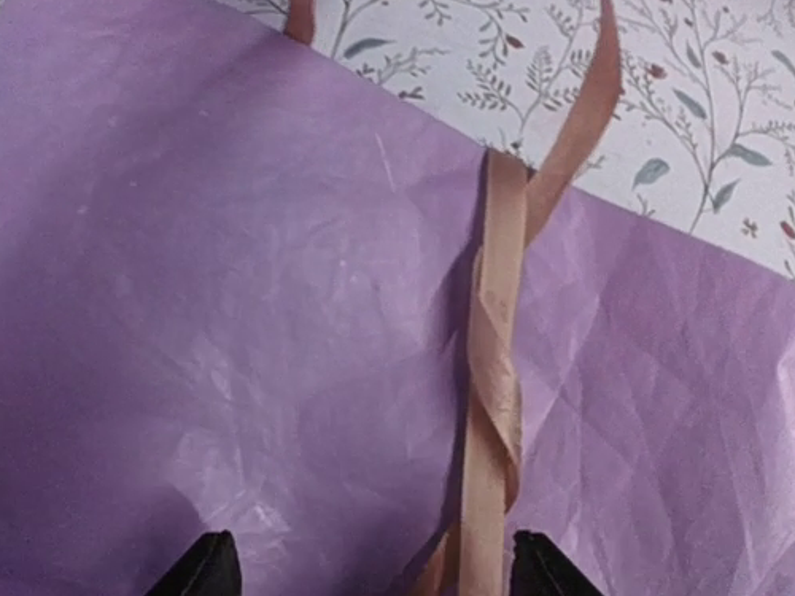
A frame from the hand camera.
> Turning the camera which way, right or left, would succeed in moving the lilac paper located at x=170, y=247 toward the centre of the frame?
left
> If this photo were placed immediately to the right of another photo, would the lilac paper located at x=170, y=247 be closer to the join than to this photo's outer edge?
yes
